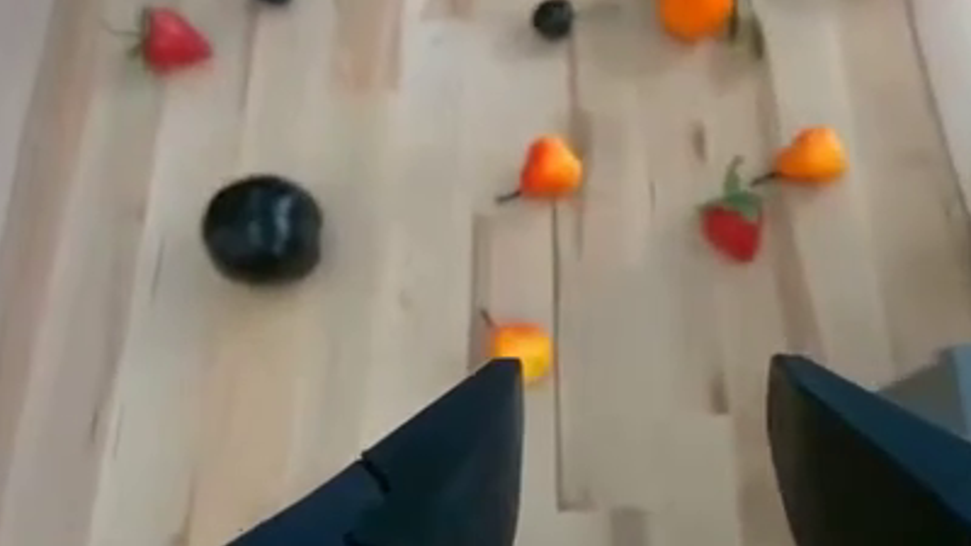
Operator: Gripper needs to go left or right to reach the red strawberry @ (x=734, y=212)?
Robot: Right.
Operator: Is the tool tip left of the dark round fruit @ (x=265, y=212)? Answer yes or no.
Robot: No.
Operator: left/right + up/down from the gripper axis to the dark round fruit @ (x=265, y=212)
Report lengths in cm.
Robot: Left by 16.7 cm / down by 5.4 cm.
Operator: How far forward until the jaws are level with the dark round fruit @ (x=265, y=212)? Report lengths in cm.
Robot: 27.1 cm.
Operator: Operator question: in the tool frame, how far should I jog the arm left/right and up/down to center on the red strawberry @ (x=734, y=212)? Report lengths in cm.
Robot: Right by 6.4 cm / down by 6.2 cm.
